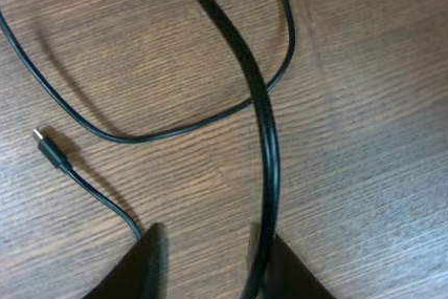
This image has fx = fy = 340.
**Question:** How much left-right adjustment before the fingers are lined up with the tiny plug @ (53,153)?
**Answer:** Close to 8.4 cm to the left.

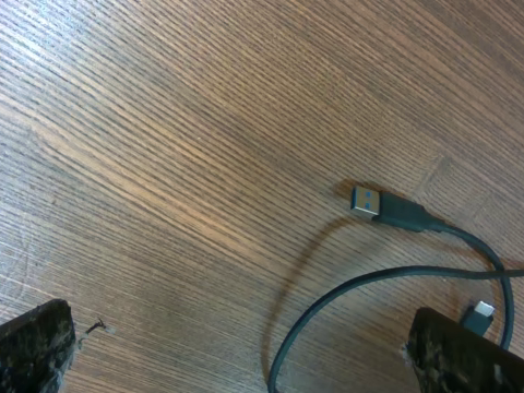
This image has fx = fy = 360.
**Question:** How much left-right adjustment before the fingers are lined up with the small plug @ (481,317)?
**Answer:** Close to 13.6 cm to the right.

